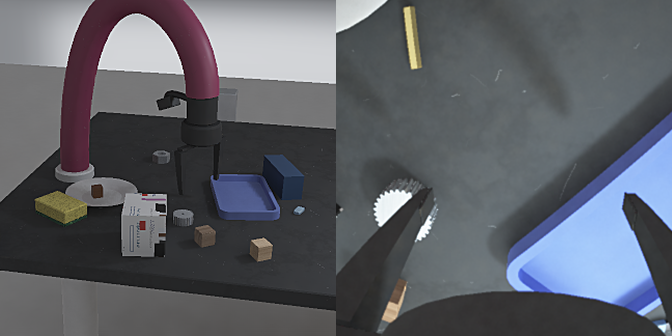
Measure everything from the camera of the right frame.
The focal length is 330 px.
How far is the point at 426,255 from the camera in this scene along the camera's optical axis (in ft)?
0.804

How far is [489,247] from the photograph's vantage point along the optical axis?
9.38 inches

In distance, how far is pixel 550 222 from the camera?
219mm

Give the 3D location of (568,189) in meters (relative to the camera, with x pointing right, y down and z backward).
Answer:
(0.043, 0.015, -0.215)

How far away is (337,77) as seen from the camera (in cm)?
19.2

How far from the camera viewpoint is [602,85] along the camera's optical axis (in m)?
0.186

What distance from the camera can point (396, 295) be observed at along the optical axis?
240 millimetres

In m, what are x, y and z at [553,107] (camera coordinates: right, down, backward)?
(0.030, -0.036, -0.193)

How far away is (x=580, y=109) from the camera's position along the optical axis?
19.3cm

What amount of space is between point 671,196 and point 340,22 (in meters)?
0.243

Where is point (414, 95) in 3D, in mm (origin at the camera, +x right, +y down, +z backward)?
(-56, -45, -195)

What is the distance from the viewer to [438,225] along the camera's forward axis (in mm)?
232

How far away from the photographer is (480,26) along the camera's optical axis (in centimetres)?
17.6
